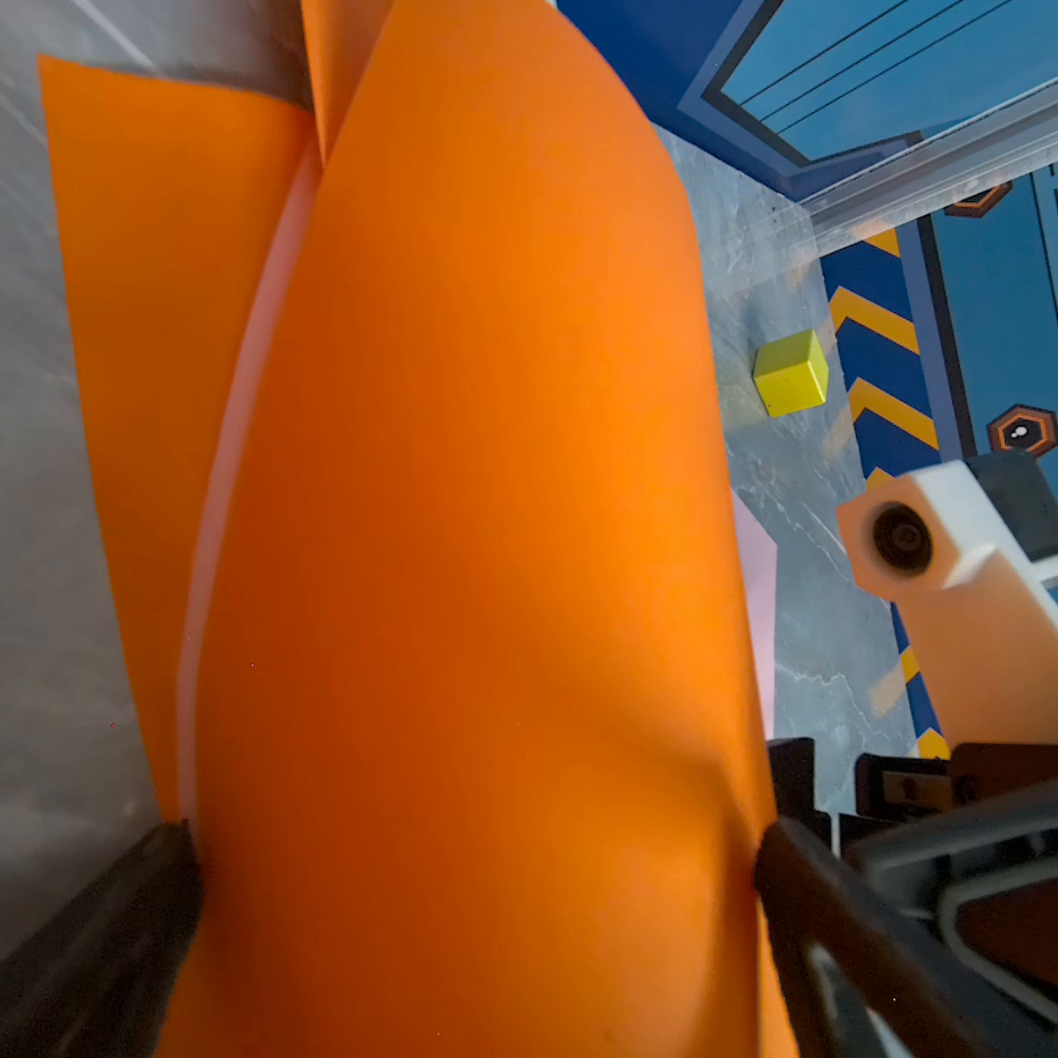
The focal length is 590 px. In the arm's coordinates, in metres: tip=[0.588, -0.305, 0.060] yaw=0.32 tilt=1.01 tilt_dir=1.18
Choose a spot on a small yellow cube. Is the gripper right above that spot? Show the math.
Small yellow cube: at (789, 372)
Where the gripper would land: (349, 817)
Error right in the picture ≈ 0.260 m
Error up in the picture ≈ 0.175 m
Picture right, in the arm's axes = (cos(yaw), sin(yaw)) = (cos(0.32), sin(0.32)) = (0.949, 0.315)
Picture up, in the arm's axes = (-sin(yaw), cos(yaw)) = (-0.315, 0.949)
Move = error right × picture right + error up × picture up = 0.260 × (0.949, 0.315) + 0.175 × (-0.315, 0.949) = (0.192, 0.248) m
New position = tip + move = (0.588, -0.305) + (0.192, 0.248) = (0.780, -0.057) m
Distance to move = √(0.192² + 0.248²) = 0.314 m
Lined up (within 0.02 m)? 0.314 ≥ 0.02, so no
